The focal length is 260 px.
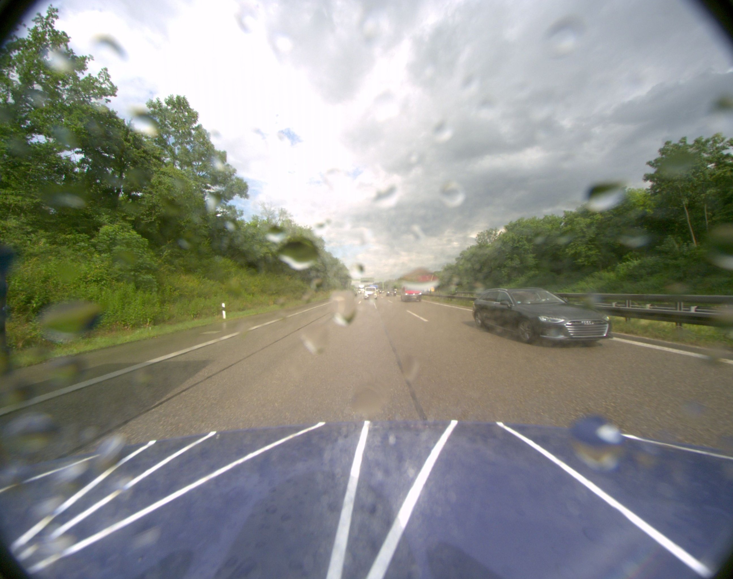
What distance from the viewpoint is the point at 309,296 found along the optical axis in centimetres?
4800

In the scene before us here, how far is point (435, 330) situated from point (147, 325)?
14055mm

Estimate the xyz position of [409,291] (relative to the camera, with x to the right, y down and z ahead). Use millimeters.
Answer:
(4917, -132, 30296)

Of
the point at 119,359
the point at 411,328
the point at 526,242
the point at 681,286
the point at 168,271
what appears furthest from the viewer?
the point at 526,242

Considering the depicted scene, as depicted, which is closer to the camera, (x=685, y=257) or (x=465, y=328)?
(x=465, y=328)

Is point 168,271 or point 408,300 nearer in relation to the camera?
point 168,271

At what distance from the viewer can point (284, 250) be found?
4012cm

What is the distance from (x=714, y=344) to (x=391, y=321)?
9561mm

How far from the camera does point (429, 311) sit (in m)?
17.7

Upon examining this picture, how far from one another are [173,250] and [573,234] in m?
52.6

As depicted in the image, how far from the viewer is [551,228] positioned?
188ft

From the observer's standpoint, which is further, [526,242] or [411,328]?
[526,242]

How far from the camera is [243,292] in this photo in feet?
80.5

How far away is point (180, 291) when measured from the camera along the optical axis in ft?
54.1

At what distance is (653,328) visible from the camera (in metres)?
7.49

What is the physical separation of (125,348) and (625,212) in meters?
58.9

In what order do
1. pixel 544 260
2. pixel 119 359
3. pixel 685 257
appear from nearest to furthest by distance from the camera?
pixel 119 359 → pixel 685 257 → pixel 544 260

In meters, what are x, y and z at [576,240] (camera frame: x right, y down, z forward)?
(32.80, -8.18, 40.43)

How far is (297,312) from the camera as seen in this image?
20.1 m

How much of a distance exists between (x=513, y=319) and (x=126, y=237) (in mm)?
18688

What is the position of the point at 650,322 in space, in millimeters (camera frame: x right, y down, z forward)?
(7943, 836, 7241)

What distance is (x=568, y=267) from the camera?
5748cm

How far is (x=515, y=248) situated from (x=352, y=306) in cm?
5445
